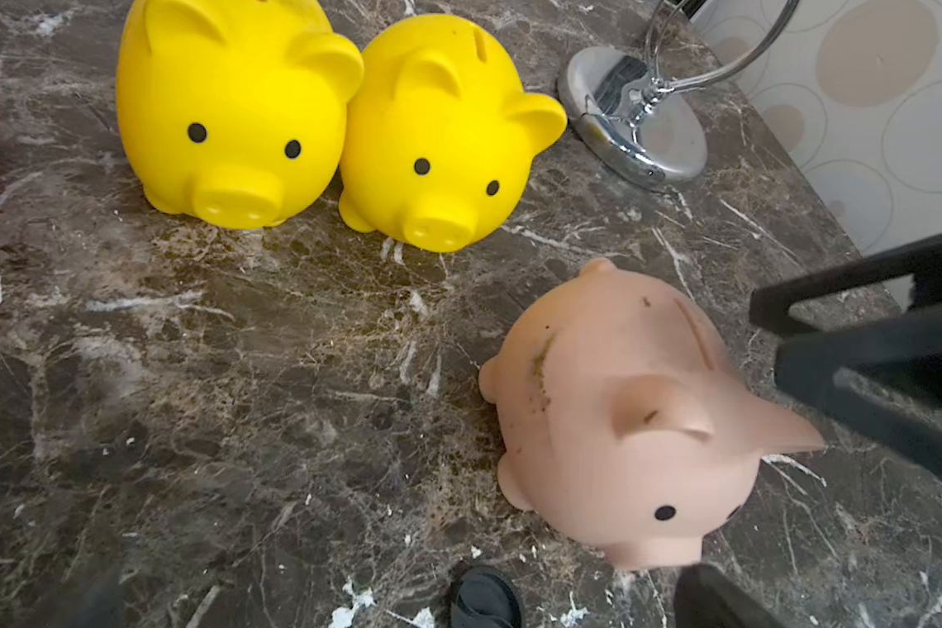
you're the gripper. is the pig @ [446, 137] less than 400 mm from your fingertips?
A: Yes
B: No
A
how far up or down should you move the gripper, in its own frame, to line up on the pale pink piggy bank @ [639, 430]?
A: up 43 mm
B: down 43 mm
B
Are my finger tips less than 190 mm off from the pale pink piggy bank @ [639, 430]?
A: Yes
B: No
A
